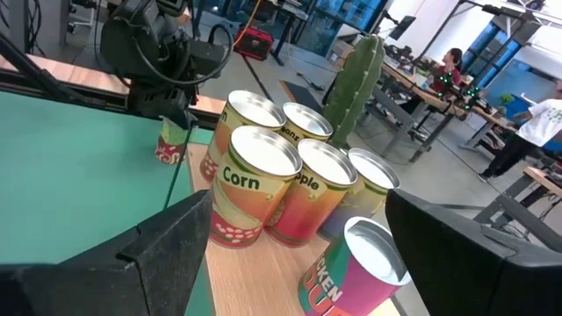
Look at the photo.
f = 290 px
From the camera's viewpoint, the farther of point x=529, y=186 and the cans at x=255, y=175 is point x=529, y=186.
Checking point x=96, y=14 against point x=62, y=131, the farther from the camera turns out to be point x=96, y=14.
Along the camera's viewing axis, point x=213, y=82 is 2.97 meters out.
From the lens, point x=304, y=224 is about 0.29 meters away.
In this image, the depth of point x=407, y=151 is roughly 3.70 meters.
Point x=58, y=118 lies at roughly 0.50 meters from the camera.
